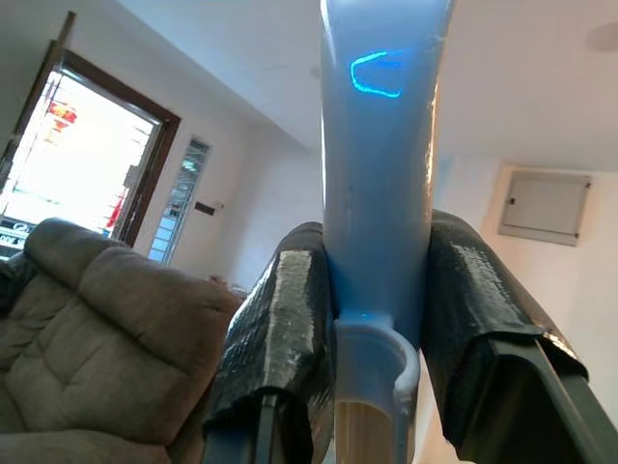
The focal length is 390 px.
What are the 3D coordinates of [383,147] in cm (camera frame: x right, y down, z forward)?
(1.3, -1.4, 6.9)

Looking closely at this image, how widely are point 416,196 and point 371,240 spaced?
0.037ft

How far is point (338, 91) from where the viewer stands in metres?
0.071

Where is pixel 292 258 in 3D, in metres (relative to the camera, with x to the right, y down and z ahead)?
(-0.003, 0.006, 0.073)

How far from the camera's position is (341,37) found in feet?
0.232

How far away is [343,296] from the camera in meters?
0.074

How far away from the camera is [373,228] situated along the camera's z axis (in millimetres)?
72

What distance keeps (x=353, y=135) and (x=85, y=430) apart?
1000mm

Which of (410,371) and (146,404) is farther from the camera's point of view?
(146,404)

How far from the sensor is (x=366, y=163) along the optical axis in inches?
2.75

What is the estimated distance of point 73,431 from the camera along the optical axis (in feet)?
2.690

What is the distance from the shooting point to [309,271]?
6.8 cm

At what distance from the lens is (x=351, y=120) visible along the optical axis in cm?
7.0

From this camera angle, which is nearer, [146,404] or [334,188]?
[334,188]

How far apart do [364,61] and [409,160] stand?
0.020 m

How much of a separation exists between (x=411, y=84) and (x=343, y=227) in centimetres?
2.8

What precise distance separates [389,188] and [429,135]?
0.014 m

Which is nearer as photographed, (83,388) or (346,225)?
(346,225)

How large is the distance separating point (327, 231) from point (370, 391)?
0.030 m

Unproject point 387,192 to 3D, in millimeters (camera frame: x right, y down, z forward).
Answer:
(14, -6, 70)

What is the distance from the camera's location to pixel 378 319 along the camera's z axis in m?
0.073
